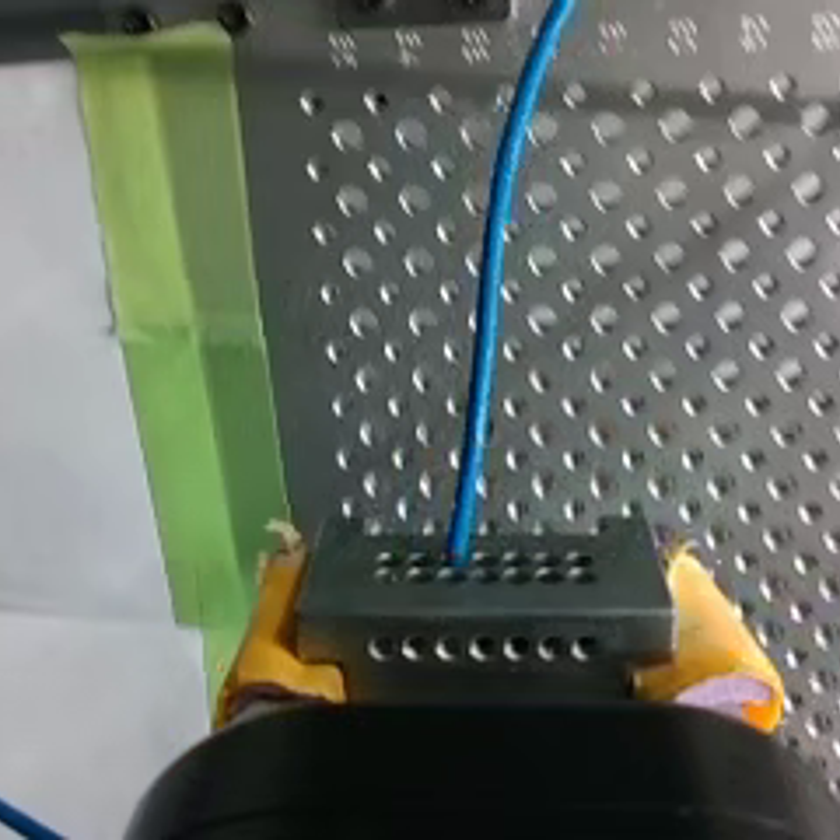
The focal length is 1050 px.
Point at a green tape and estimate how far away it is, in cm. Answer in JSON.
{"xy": [159, 110], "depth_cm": 33.0}
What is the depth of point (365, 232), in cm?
33.8
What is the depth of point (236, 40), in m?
0.32
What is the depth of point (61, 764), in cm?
45.2
